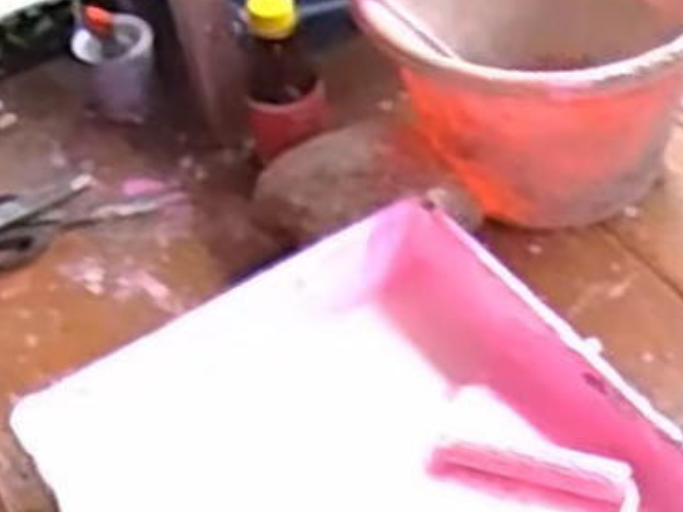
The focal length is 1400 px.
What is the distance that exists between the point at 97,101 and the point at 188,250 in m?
0.167

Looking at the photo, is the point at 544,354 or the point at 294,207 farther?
the point at 294,207

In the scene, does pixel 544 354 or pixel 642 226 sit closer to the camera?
pixel 544 354

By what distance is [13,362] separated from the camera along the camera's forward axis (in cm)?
92.7

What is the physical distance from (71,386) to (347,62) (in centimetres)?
33.3

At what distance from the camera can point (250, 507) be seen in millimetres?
793

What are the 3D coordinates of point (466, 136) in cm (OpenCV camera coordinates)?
(8.0, -7.6, 88.9)

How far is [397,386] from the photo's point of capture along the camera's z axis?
0.839 m

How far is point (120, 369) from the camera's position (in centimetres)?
81.9

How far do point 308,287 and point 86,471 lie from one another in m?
0.175

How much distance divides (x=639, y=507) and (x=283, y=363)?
0.773 ft

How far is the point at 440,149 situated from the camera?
0.924 metres

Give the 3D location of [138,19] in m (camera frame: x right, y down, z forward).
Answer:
(-0.154, -0.180, 1.066)

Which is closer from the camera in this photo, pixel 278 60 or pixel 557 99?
pixel 557 99

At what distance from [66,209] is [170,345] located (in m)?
0.232

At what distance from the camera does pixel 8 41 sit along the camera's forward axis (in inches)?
43.28

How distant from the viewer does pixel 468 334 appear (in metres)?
0.863

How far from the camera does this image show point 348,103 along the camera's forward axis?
102.5 cm

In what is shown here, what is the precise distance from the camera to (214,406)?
82.4cm

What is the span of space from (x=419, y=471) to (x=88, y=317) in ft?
0.928

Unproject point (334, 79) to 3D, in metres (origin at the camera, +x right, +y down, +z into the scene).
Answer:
(-0.005, -0.127, 1.005)
